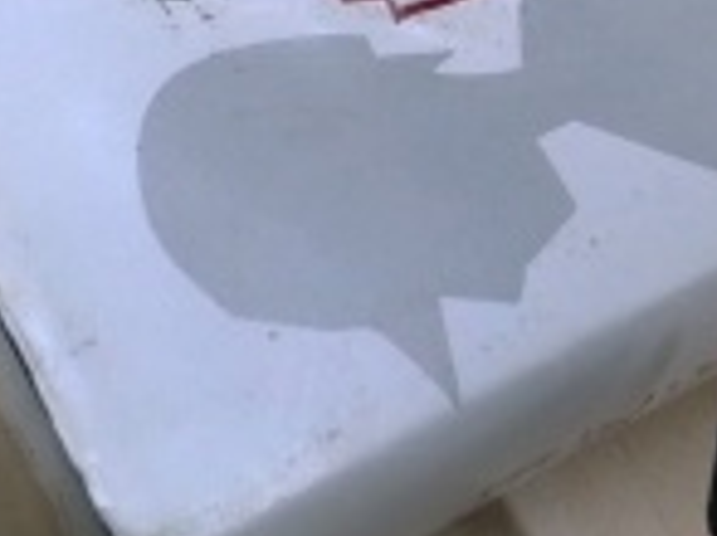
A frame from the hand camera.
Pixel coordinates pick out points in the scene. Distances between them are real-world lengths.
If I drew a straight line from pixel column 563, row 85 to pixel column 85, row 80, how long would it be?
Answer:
4.9 cm
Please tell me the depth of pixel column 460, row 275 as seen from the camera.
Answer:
10.0 cm
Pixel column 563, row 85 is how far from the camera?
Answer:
11.3 cm
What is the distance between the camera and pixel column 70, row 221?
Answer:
9.6 cm
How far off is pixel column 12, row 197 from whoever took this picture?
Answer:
9.6 cm
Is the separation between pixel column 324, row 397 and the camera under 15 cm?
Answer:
yes
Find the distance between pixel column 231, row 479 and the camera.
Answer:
8.6 cm
